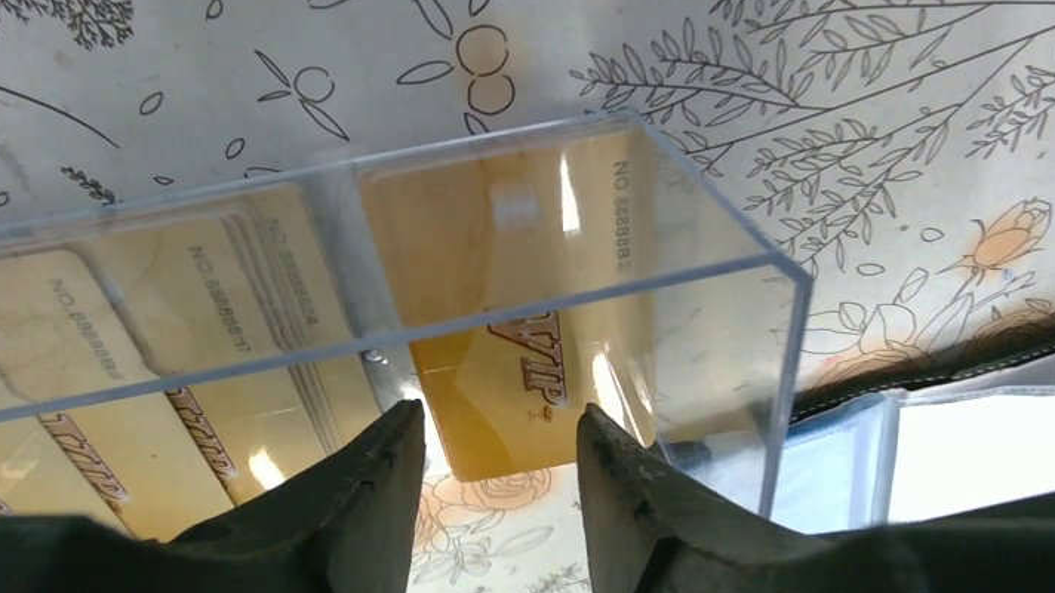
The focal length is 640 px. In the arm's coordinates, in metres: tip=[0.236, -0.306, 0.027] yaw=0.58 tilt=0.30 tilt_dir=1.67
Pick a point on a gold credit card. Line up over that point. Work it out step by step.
Gold credit card: at (510, 230)
Going straight down, the gripper lands at: (496, 409)
Gap right in the picture: about 0.004 m
Gap up in the picture: about 0.044 m
Picture right, in the arm's axes = (cos(yaw), sin(yaw)) = (cos(0.58), sin(0.58)) = (0.836, 0.548)
Picture up, in the arm's axes = (-sin(yaw), cos(yaw)) = (-0.548, 0.836)
Move = gap right * picture right + gap up * picture up = 0.004 * (0.836, 0.548) + 0.044 * (-0.548, 0.836) = (-0.021, 0.039) m
Goal = tip + move = (0.236, -0.306) + (-0.021, 0.039) = (0.215, -0.267) m
Distance to move = sqrt((-0.021)^2 + 0.039^2) = 0.044 m
Already lined up (within 0.02 m)? 0.044 >= 0.02, so no
